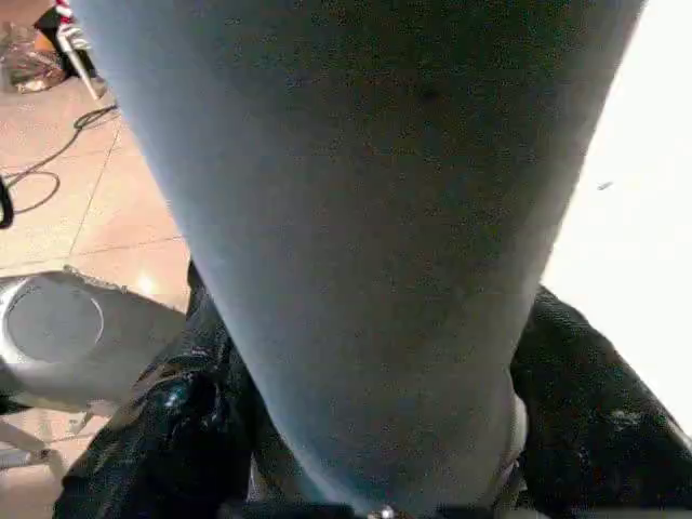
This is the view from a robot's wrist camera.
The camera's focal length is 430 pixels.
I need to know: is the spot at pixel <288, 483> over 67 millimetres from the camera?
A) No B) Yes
B)

